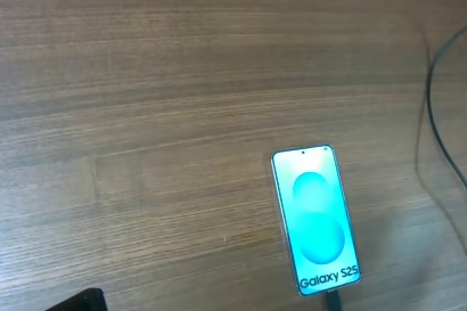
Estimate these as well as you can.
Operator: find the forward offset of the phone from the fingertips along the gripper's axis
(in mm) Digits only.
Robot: 252
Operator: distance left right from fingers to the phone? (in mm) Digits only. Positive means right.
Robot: 27
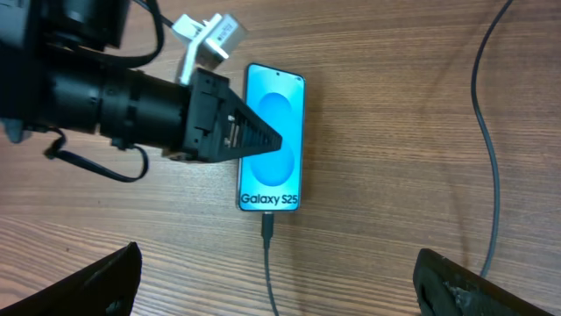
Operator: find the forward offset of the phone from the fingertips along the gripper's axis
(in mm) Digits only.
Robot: 174
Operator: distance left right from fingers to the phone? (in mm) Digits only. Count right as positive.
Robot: -9
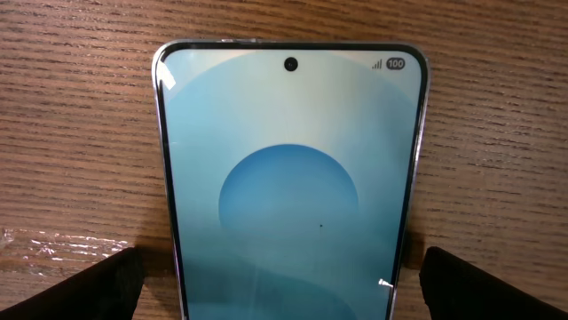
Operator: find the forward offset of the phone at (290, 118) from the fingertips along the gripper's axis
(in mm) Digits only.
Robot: 7
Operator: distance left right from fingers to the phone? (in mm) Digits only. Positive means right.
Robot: 3
